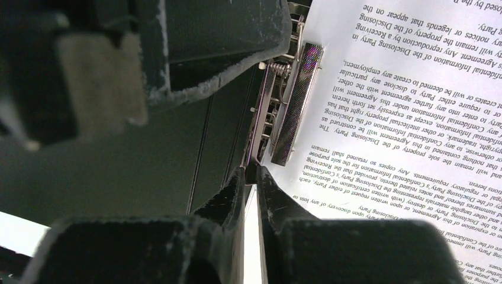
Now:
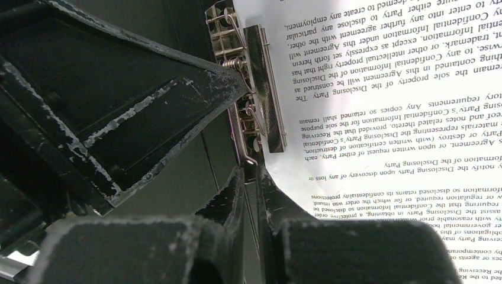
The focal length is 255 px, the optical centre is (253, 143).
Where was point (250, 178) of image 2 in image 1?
on the gripper
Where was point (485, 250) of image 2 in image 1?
out of view
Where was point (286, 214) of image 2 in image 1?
on the gripper
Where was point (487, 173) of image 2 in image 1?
out of view
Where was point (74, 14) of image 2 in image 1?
moved
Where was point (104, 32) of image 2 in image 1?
moved
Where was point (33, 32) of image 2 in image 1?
out of view
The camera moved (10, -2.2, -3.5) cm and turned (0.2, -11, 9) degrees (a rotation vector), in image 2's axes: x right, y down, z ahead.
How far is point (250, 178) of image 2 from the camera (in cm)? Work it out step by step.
Same point in image 1: it moves with the camera, so can't triangulate
Depth by eye ≈ 12.1 cm
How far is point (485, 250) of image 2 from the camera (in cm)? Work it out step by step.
Same point in image 1: out of view, so can't triangulate
Depth by eye ≈ 13.6 cm
